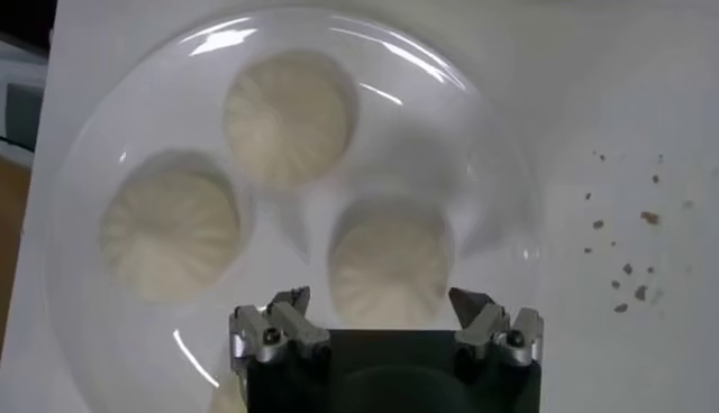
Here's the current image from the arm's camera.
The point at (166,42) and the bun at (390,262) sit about 22 centimeters from each other.
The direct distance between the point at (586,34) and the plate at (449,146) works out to 14 centimeters.
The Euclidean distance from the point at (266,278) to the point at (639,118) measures 30 centimeters.
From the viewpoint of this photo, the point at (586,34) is 27 centimeters away.
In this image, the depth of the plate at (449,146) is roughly 26 centimeters.
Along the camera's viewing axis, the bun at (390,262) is 26 centimeters out.
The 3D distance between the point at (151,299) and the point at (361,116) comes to 19 centimeters.
